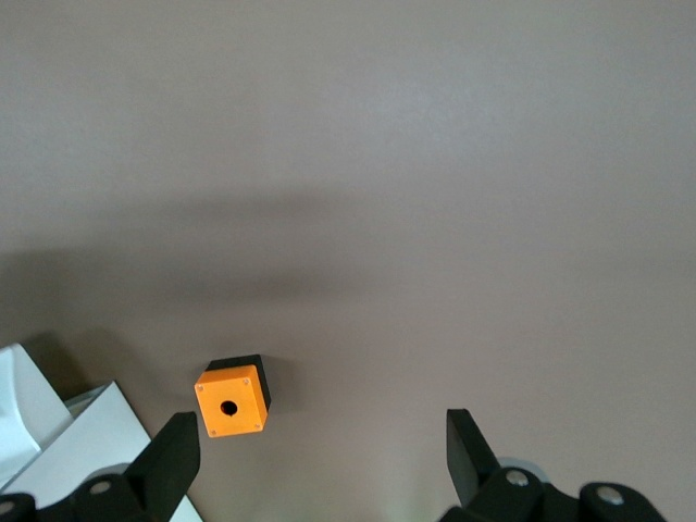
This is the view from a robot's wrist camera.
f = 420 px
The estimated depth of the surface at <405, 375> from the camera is 23.0 inches.
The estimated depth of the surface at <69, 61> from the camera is 18.9 inches.
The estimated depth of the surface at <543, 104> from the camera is 19.1 inches.
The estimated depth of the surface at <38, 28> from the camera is 18.6 inches.
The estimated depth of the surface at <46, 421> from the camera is 18.5 inches.
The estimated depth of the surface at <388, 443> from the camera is 24.2 inches.
